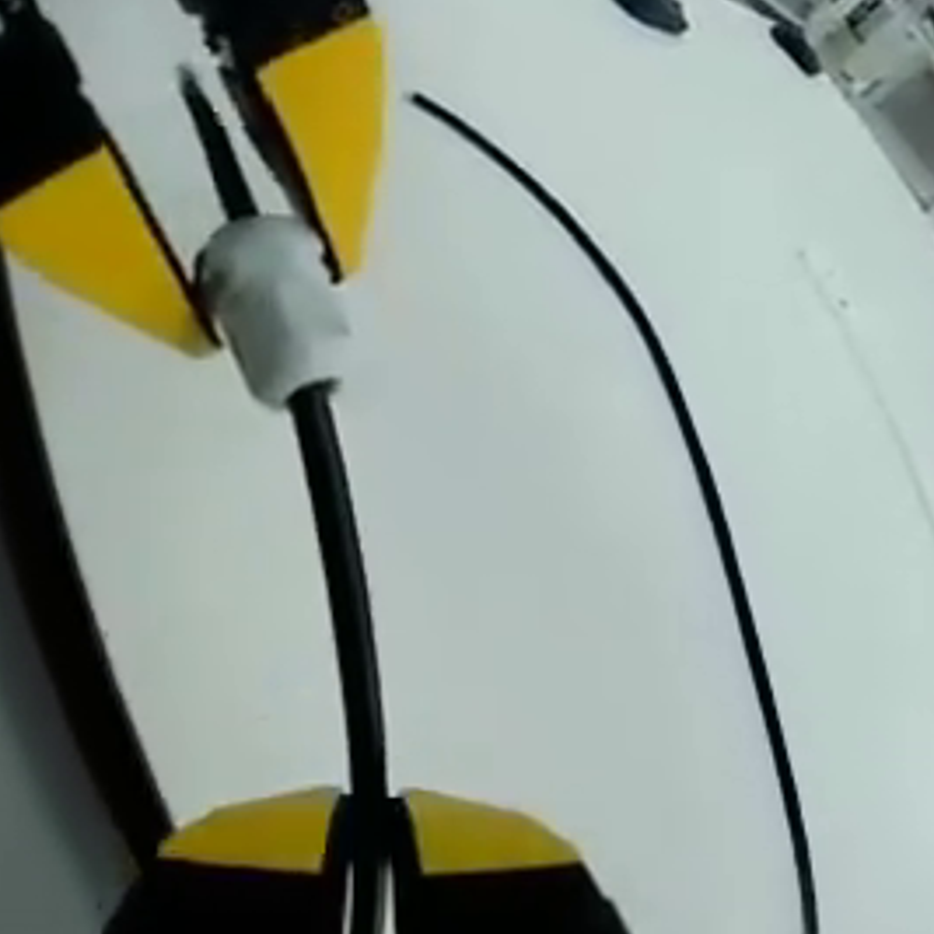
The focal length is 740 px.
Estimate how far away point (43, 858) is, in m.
0.17
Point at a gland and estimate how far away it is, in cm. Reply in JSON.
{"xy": [267, 306], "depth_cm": 10.6}
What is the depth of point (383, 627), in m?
0.25
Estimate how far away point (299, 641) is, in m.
0.23
